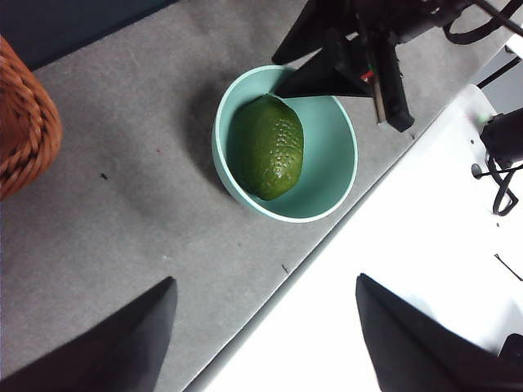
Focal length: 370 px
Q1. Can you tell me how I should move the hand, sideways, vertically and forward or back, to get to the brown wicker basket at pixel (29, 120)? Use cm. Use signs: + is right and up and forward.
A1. -12.5, 4.0, 9.2

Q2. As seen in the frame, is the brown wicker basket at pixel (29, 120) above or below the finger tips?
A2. above

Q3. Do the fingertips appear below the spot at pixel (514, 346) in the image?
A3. no

